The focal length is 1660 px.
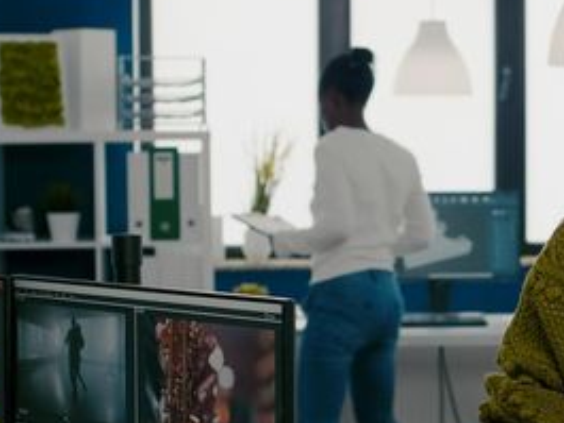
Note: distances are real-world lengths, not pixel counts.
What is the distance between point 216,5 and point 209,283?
1.36 m

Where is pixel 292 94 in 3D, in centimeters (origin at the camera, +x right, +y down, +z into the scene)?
(4, -44, 620)

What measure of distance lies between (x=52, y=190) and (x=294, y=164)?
101cm

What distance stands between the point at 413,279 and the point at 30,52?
144cm

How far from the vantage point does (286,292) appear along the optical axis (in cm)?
604

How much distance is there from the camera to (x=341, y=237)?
4.44 m

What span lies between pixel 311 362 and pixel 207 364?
105 inches

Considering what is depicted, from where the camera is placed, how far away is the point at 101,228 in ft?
18.7

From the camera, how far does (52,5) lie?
19.8 ft

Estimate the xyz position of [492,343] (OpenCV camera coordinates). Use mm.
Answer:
(654, 411, 5125)

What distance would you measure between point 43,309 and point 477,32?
4.34m

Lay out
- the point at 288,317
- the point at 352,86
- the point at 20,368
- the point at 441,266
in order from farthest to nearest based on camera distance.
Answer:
the point at 441,266 → the point at 352,86 → the point at 20,368 → the point at 288,317

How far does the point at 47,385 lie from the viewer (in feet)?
6.60

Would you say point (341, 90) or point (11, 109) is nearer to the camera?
point (341, 90)

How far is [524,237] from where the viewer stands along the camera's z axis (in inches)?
244

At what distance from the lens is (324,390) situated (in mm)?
4485

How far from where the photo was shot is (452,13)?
6167 mm

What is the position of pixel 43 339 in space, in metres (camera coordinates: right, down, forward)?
(-0.29, 0.15, 2.02)

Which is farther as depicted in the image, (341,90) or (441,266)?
(441,266)

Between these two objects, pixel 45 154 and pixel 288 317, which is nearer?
pixel 288 317

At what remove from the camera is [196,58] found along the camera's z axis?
560cm

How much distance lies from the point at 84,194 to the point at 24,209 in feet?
1.17

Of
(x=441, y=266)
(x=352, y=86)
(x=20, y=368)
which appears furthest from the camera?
(x=441, y=266)
